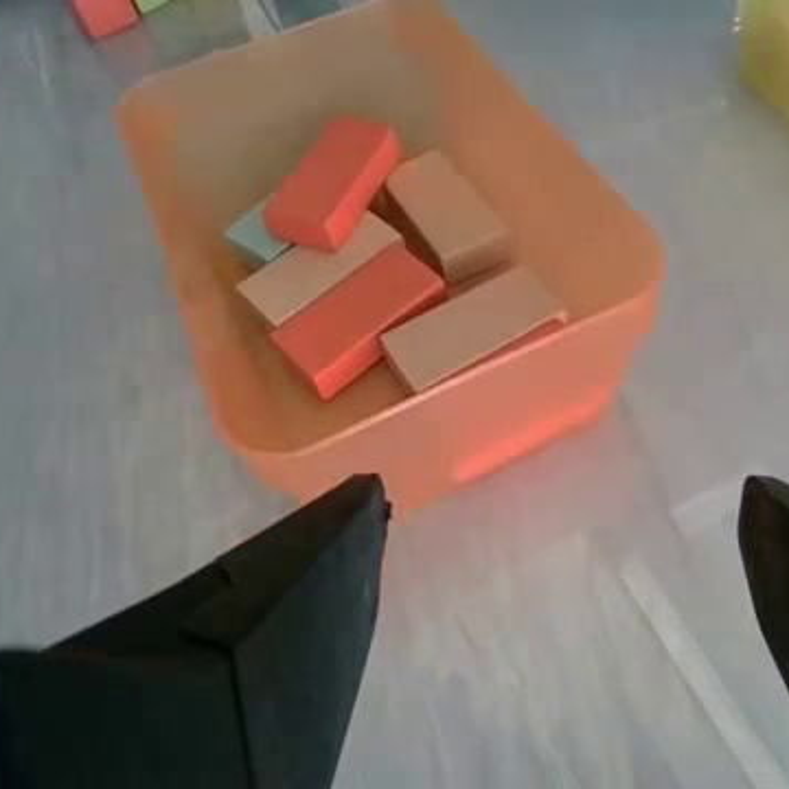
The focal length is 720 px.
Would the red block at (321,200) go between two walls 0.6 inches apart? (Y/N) N
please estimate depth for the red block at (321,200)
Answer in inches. about 10.6 inches
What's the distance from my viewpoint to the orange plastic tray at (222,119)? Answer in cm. about 27.7 centimetres
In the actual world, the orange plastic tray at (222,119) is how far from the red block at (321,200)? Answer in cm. about 5.4 centimetres
